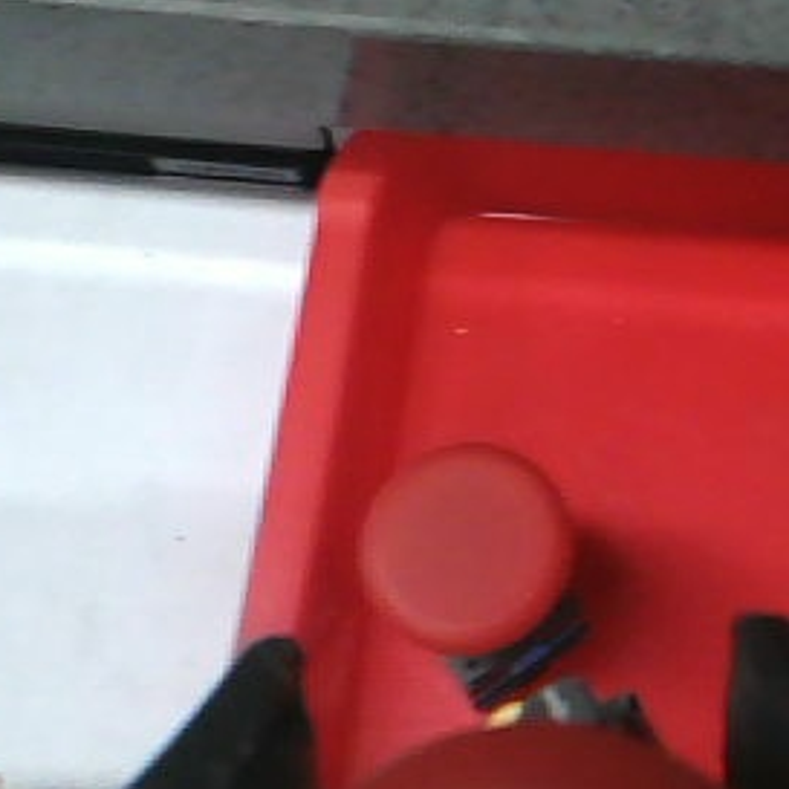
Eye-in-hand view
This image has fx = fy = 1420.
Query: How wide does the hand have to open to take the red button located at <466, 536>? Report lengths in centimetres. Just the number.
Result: 3.6
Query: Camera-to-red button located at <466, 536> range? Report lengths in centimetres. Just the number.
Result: 25.2
